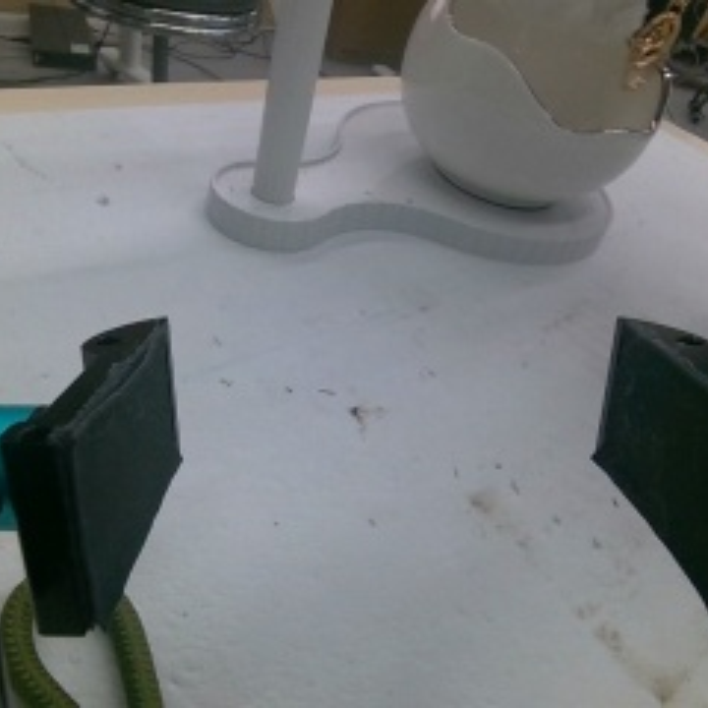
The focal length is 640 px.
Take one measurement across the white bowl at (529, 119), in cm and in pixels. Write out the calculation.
Real size ≈ 13.5 cm
Edges: (405, 103), (665, 103)
Size in pixels = 665 - 405 = 260 px
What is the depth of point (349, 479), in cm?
20.2
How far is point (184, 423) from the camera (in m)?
0.204
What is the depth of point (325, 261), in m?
0.293
